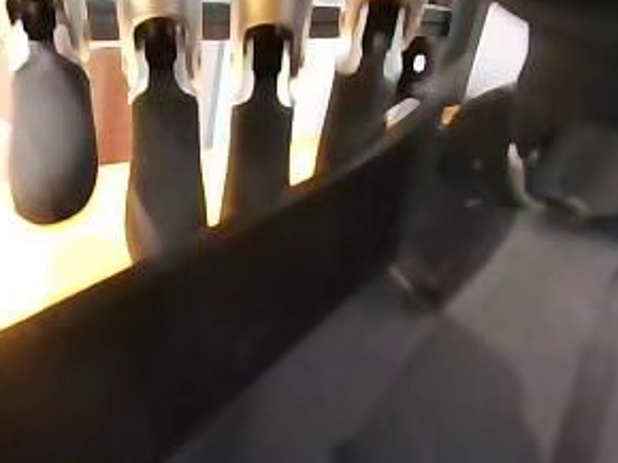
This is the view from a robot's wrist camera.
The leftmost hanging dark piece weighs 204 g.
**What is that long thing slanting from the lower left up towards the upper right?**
It looks like a long, dark, flat panel or low wall.

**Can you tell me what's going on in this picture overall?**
Several dark, elongated pieces hang in a row from shiny metallic holders against a bright background. A dark barrier slants across the view, with a grey surface and blurry dark shapes on the near side. The whole picture is quite blurred, so it's hard to say exactly what the pieces are.

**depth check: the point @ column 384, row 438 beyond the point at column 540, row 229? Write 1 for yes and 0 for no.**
0

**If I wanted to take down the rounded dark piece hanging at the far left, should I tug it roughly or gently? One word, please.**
Gently

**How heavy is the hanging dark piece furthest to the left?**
It weighs 204 g.

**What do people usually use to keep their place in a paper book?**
A bookmark

